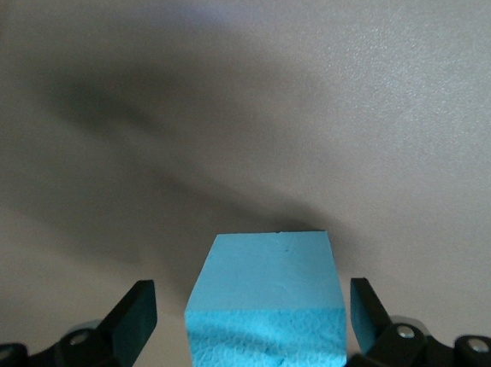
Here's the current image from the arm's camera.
Q: How far are you from the light blue cube seen at x=266, y=285? Measure from the fingertips.
(A) 0.021 meters
(B) 0.037 meters
(C) 0.012 meters
A: (B)
